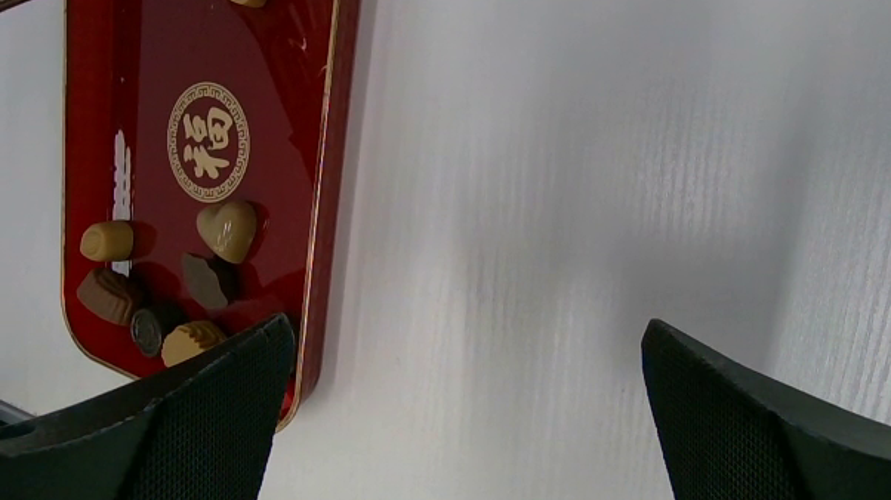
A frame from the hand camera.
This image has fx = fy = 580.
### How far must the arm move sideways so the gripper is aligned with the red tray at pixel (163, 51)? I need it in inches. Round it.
left 6

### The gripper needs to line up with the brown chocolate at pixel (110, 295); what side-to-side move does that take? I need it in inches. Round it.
left 7

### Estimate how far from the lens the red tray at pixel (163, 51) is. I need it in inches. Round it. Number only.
11

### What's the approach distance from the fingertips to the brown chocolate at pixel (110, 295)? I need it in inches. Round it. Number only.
3

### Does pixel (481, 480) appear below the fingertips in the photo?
yes

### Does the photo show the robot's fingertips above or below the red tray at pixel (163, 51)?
below

